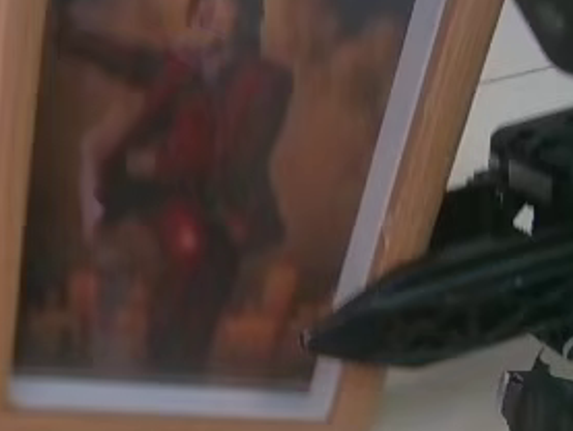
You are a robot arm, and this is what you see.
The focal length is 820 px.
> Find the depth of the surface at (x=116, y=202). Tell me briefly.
194 millimeters.
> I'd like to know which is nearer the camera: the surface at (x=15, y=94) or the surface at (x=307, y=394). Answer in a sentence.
The surface at (x=15, y=94) is closer.
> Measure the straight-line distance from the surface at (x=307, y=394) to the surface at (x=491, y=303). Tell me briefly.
~54 millimeters
